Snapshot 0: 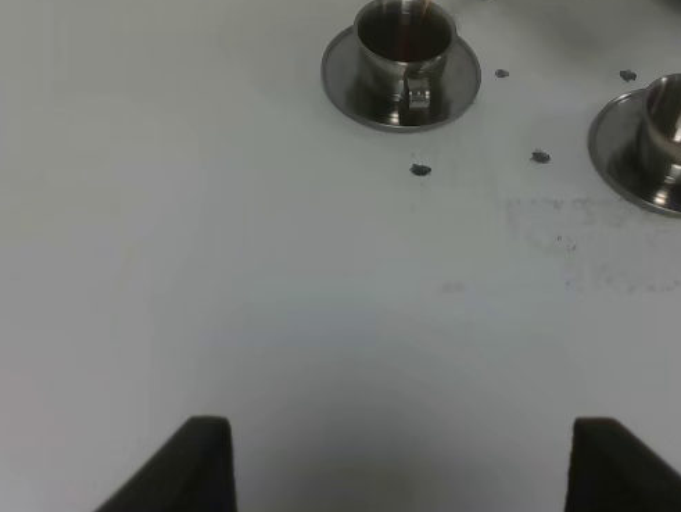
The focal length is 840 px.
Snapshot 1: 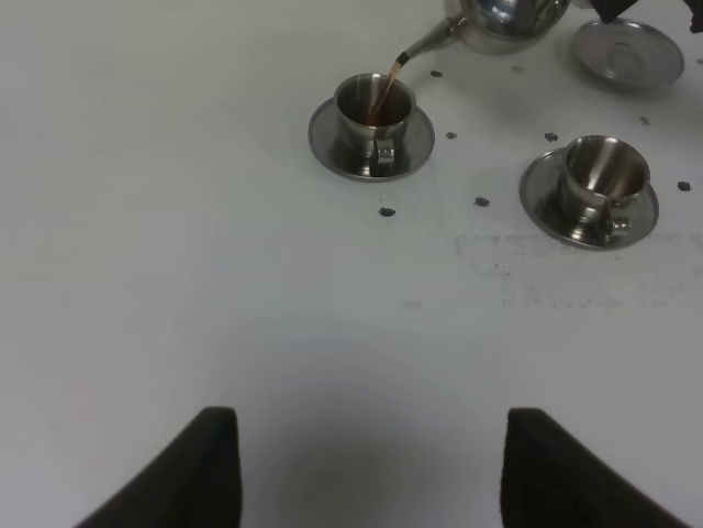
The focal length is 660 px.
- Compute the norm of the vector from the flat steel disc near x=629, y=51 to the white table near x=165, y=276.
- around 45.5 centimeters
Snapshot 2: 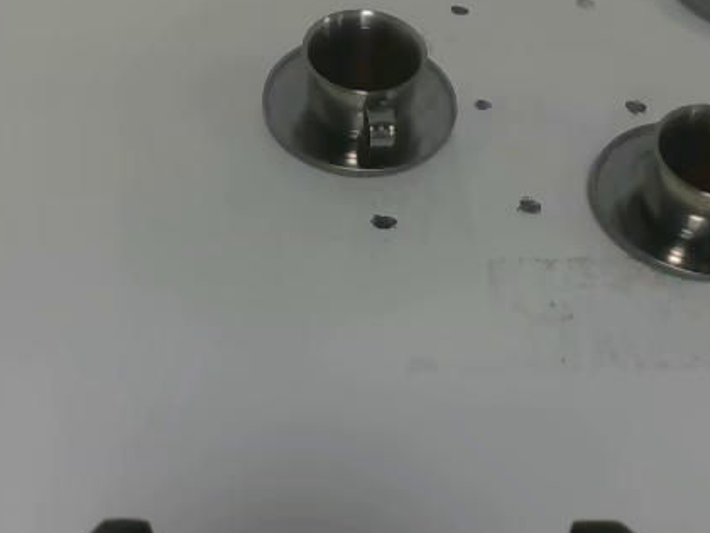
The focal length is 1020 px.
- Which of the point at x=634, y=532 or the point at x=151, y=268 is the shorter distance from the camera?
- the point at x=634, y=532
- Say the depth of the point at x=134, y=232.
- around 47.3 centimeters
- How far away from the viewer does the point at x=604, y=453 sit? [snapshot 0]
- around 10.6 centimeters
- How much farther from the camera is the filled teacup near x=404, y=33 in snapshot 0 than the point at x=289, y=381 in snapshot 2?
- 8.0 centimeters
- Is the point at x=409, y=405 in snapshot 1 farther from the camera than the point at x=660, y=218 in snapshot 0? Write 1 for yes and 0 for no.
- 0
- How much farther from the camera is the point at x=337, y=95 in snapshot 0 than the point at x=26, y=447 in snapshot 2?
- 11.0 centimeters
